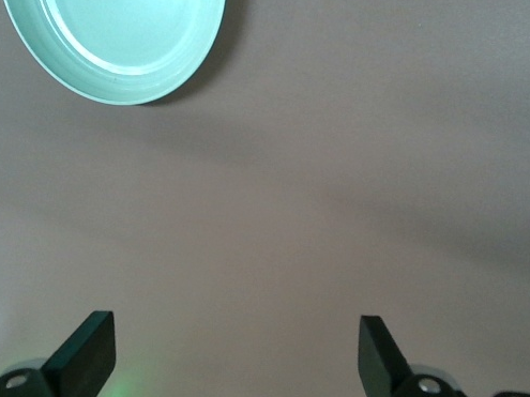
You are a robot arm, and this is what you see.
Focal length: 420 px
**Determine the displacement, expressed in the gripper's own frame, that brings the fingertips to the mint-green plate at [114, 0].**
11.4 centimetres to the left, 19.6 centimetres up, 19.5 centimetres forward.

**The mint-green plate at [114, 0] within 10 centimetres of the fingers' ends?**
No.

